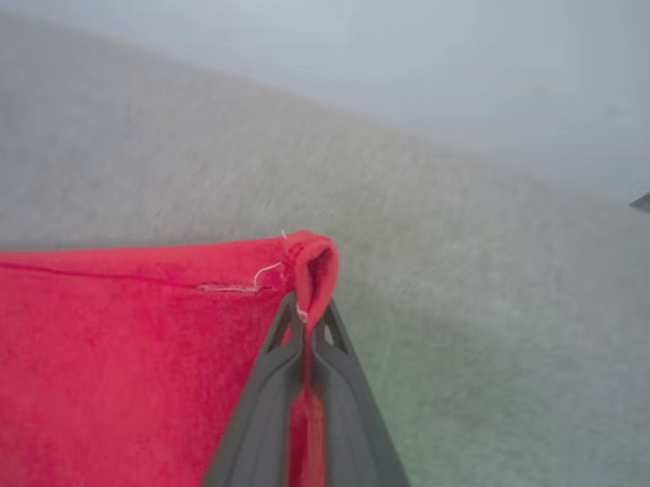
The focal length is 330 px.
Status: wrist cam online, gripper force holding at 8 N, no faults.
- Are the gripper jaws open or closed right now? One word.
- Closed
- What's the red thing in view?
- A piece of red fabric
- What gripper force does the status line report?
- 8 N
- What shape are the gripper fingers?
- They're long and taper to a narrow tip.
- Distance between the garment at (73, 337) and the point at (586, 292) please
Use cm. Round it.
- about 28 cm
